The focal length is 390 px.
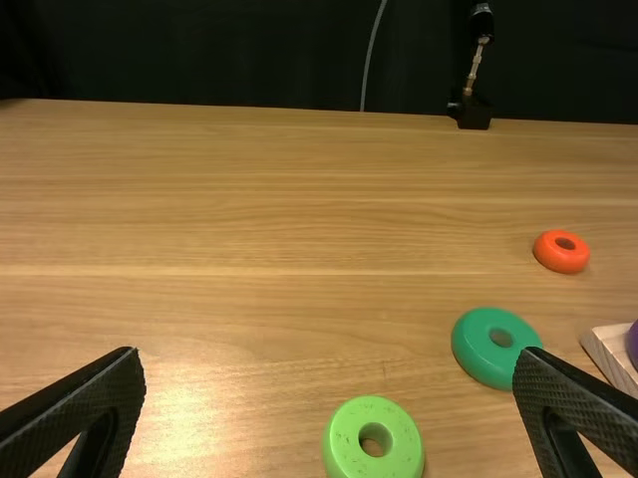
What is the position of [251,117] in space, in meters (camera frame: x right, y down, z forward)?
(-0.100, -0.170, 0.550)

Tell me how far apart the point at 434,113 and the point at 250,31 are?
13.42 inches

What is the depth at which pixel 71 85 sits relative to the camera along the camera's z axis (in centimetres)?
64.8

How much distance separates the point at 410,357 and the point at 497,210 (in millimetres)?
220

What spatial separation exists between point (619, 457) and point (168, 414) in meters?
0.218

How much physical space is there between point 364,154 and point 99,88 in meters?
0.485

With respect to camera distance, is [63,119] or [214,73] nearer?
[63,119]

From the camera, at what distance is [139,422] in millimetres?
213

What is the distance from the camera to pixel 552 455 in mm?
69

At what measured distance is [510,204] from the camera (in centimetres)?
41.5

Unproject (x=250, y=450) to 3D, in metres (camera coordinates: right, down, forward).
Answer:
(-0.038, 0.114, 0.206)

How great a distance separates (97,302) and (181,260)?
67mm

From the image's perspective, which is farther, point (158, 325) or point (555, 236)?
point (555, 236)

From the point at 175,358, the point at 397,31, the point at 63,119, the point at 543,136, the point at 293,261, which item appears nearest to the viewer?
the point at 175,358

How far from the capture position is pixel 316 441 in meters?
0.212

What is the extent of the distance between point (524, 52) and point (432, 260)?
525 mm

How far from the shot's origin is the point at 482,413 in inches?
9.08

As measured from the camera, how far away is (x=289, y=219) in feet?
1.208

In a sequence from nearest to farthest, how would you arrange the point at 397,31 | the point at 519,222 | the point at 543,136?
1. the point at 519,222
2. the point at 543,136
3. the point at 397,31

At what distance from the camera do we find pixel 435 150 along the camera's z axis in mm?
506

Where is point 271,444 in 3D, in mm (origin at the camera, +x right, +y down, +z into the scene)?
(-27, 112, 209)

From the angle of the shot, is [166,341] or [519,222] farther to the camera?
[519,222]

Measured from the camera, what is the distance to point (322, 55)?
0.632 meters
